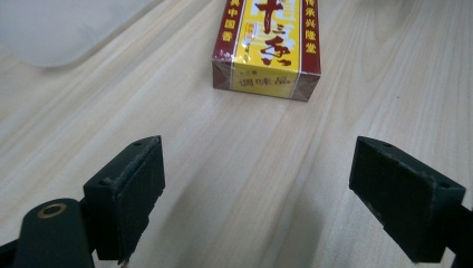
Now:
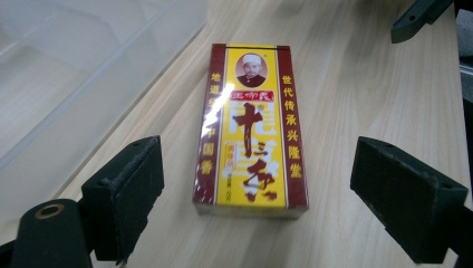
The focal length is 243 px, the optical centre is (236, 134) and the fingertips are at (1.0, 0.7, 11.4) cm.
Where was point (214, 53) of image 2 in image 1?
out of view
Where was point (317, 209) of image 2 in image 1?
[327, 95]
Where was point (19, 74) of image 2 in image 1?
out of view
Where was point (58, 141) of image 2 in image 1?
out of view
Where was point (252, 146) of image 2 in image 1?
[271, 26]
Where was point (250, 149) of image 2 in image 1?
[269, 28]
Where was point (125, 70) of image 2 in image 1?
out of view
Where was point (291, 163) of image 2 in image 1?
[307, 42]
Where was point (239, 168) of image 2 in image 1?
[257, 40]
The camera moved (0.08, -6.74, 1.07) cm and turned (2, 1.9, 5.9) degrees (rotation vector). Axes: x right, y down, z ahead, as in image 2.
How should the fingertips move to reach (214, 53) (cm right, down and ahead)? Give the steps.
Same point in image 1: out of view, so can't triangulate
Estimated depth ≈ 17.4 cm
Right of the camera = (x − centre x) × depth ÷ focal length = (214 − 236) × 17.4 ÷ 243 = -1.6 cm
Down from the camera = (y − centre y) × depth ÷ focal length = (53 − 134) × 17.4 ÷ 243 = -5.8 cm
Offset = (right, down, depth) − fingertips = (-1.6, -5.8, 17.4) − (1.0, 0.7, 11.4) = (-2.6, -6.5, 6.0) cm
Between the fingers? no
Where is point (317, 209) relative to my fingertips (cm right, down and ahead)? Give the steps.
Same point in image 1: (327, 95)
Lens distortion: small
With the camera's turn undone = (327, 95) rotated by (-2, -1.9, -5.9) degrees = (313, 95)
Disparity in y = 95 − 209 = -114 px
Pixels from centre = 95 − 134 = -39 px
Depth = (focal length × move down − pixels from centre × move ahead) ÷ disparity = (243 × (-6.74) − (-39) × 1.07) ÷ (-114) = (-1637.82 − (-41.73)) ÷ (-114) = -1596.09 ÷ (-114) = 14.0 cm
Right of the camera = (x − centre x) × depth ÷ focal length = (317 − 236) × 14.0 ÷ 243 = 4.7 cm
Down from the camera = (y − centre y) × depth ÷ focal length = (209 − 134) × 14.0 ÷ 243 = 4.3 cm
Offset = (right, down, depth) − fingertips = (4.7, 4.3, 14.0) − (1.0, 0.7, 11.4) = (3.7, 3.6, 2.6) cm
Between the fingers? no
